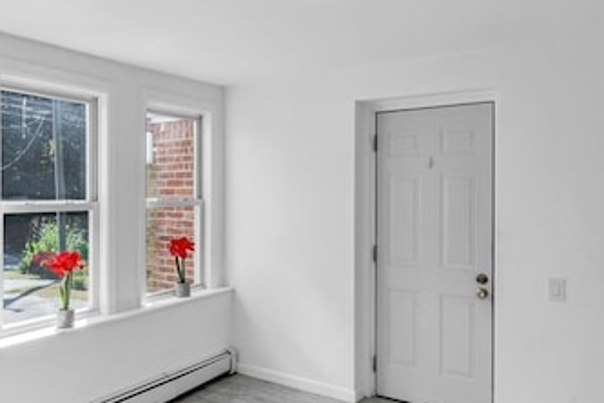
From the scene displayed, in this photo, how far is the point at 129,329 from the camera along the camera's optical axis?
139 inches

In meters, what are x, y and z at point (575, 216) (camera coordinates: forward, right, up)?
(3.34, 1.50, -0.08)

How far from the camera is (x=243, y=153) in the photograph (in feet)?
14.6

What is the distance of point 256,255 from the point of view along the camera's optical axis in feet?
14.5

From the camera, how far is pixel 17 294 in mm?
3003

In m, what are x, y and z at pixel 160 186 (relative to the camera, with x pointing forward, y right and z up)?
(4.17, -1.09, 0.12)

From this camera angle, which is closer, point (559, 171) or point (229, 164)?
point (559, 171)

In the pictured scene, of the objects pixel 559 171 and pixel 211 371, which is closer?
pixel 559 171

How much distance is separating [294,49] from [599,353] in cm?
241

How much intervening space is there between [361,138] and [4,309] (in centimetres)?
256

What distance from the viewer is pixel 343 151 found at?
403 cm

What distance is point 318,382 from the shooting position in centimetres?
418

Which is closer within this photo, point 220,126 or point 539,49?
point 539,49

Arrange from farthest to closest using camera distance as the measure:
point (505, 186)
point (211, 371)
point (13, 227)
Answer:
point (211, 371) > point (505, 186) > point (13, 227)

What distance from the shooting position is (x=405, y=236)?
401cm

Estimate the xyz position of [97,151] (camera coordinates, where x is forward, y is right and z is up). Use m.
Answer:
(3.49, -1.34, 0.33)

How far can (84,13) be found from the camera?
8.30ft

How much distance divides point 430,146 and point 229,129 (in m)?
1.59

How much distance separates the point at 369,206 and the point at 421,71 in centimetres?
99

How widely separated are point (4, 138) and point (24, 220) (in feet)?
1.57

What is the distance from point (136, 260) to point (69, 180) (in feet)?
2.37

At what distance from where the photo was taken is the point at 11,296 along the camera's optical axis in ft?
9.77

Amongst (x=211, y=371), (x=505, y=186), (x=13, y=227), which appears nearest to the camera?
(x=13, y=227)
